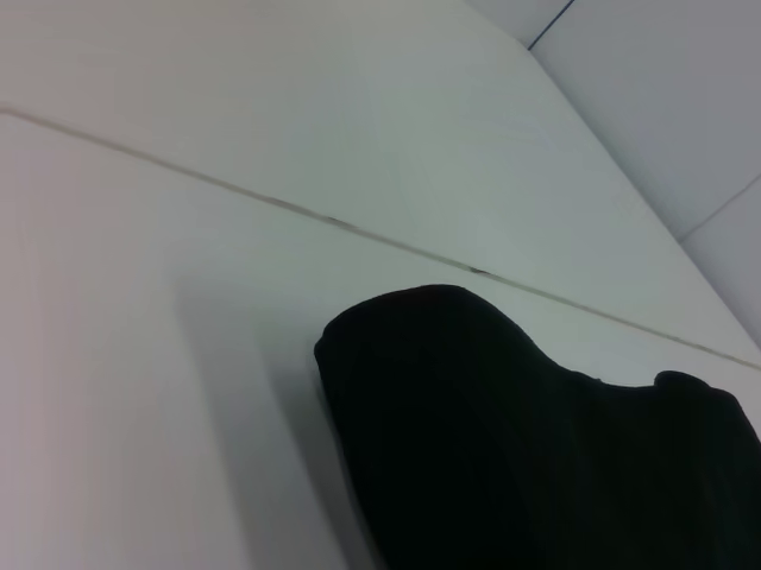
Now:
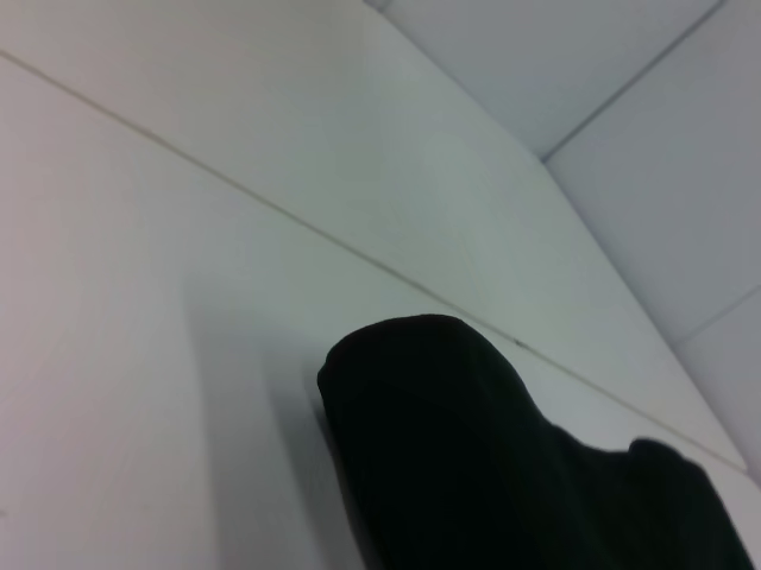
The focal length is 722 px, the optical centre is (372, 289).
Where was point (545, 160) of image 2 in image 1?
[531, 47]
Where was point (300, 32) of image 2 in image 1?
out of view
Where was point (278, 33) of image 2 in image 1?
out of view
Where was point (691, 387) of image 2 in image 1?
[703, 282]
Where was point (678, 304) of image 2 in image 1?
[685, 191]
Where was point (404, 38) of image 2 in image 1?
out of view
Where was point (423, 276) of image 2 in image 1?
[345, 206]
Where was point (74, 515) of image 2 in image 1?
out of view
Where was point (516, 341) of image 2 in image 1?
[474, 267]
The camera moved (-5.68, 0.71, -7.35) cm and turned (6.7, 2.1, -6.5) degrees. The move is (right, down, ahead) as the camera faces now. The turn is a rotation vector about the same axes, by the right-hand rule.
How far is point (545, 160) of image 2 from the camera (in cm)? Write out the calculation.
Match in image 1: (531, 47)
Lens distortion: small
Corrected for the turn = (531, 47) rotated by (-6.7, -2.1, 6.5) degrees = (520, 156)
Parallax in x = 520 - 545 = -25 px
Pixels from centre = 520 - 372 = 148 px
Depth = (focal length * move right - pixels from centre * move ahead) / parallax = (722 * (-5.68) - 148 * (-7.35)) / (-25) = (-4100.96 - (-1087.8)) / (-25) = -3013.16 / (-25) = 120.5 cm
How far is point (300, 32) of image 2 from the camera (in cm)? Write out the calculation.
Match in image 1: out of view, so can't triangulate
Depth ~ 59.2 cm
